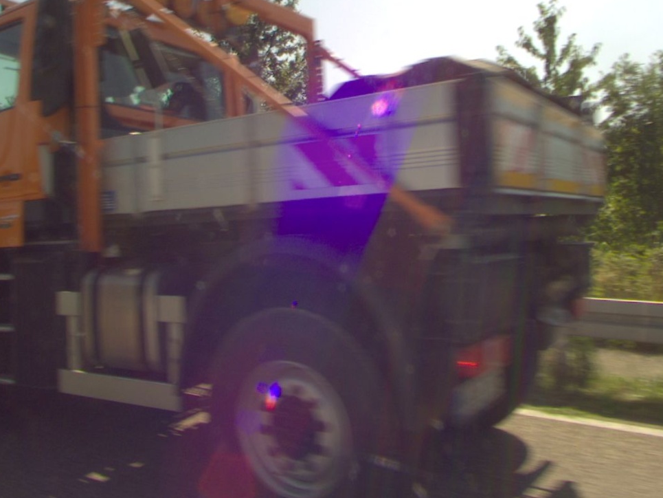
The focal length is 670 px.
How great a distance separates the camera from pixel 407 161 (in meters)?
2.69

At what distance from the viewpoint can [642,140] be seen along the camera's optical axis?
39.2 feet

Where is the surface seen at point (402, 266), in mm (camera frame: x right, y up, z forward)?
(304, -71, 2896)

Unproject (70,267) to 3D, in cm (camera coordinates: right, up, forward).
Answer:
(-153, -10, 395)

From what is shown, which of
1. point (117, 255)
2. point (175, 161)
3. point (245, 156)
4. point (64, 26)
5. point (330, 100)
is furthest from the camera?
point (330, 100)

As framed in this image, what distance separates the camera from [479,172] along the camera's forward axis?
2.55m

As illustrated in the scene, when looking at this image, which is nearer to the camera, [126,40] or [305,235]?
[305,235]

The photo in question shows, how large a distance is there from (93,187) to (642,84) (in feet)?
38.7

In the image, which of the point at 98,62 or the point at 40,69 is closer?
the point at 98,62

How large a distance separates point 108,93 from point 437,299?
246cm

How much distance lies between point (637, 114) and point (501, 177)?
11.0 meters

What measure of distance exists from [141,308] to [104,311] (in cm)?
23

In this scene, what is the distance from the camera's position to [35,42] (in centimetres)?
416

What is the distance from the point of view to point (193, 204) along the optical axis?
333 cm

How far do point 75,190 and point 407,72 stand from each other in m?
2.08

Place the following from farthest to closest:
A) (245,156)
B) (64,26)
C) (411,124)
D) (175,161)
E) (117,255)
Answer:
(64,26) → (117,255) → (175,161) → (245,156) → (411,124)

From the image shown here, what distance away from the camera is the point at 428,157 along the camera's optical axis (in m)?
2.64

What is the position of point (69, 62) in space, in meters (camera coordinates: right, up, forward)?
(-1.55, 1.06, 3.91)

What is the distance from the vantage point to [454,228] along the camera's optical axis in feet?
8.42

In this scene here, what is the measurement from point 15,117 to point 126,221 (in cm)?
123

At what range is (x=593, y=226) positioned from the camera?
427 centimetres

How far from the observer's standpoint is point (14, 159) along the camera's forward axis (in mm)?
4201

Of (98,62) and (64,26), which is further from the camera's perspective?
(64,26)
